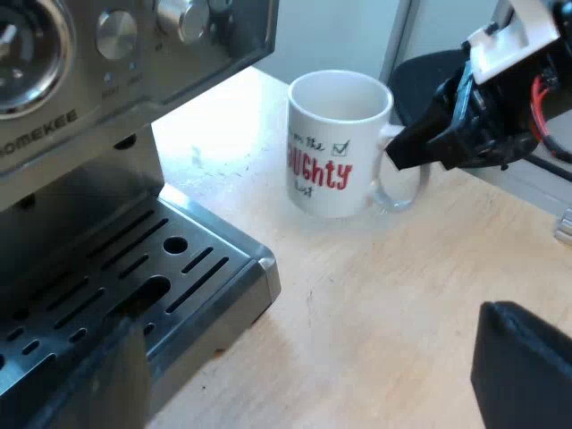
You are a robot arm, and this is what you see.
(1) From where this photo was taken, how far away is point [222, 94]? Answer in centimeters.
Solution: 67.0 cm
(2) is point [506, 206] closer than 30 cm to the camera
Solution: no
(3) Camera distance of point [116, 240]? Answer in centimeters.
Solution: 41.5 cm
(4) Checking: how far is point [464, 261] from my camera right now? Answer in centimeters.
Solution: 52.8 cm
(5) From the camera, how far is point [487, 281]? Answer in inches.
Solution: 20.2 in
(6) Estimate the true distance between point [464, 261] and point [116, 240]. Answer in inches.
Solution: 12.7 in
